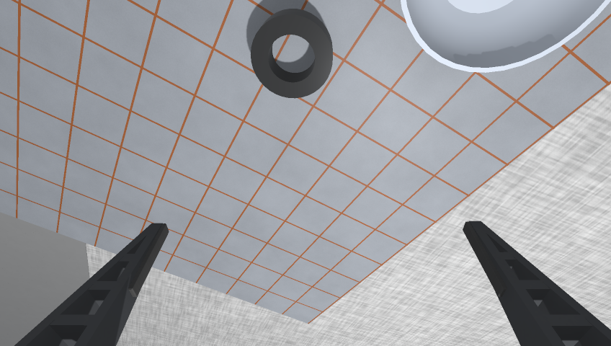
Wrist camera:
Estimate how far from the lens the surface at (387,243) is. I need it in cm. 34.9cm
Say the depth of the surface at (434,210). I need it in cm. 31.6cm
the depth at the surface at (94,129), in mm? 283mm
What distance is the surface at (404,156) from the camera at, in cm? 28.0cm
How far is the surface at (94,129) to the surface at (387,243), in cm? 30.8cm
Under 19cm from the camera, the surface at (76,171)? no
